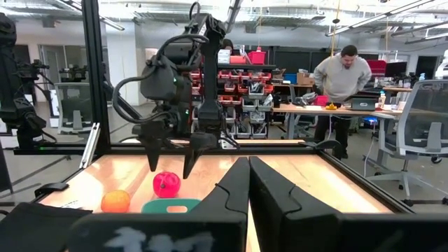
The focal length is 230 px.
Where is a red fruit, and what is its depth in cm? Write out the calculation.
Pixel: (166, 180)
Opposite edges: (152, 184), (180, 184)
Span in pixels = 180 - 152 = 28 px
Actual span ≈ 5.8 cm
Distance from the camera = focal length * actual span / span in pixels = 230 * 5.8 / 28 = 47.6 cm
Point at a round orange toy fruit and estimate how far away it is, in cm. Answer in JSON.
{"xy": [115, 201], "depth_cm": 42.1}
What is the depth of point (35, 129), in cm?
72.4
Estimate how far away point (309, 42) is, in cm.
474.4
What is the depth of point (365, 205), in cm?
46.5
